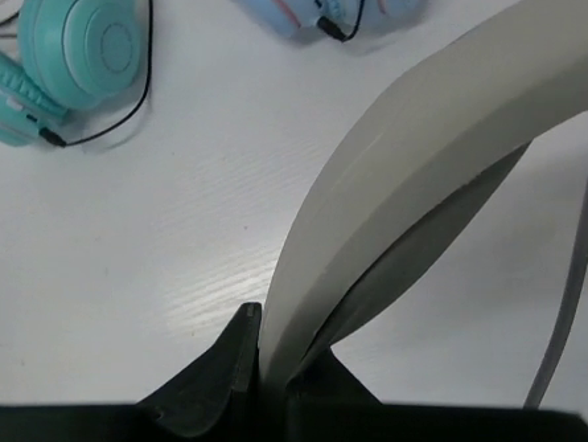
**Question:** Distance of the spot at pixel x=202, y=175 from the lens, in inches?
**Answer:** It's about 15.5 in away.

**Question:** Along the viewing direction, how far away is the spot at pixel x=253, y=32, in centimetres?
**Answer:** About 39.2 cm from the camera.

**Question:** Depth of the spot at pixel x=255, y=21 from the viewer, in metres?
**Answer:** Roughly 0.392 m from the viewpoint.

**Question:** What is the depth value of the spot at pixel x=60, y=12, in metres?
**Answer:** 0.345 m, roughly.

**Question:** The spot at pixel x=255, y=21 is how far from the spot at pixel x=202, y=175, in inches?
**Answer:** Estimated: 4.7 in.

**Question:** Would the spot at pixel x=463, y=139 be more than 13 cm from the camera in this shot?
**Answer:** nope

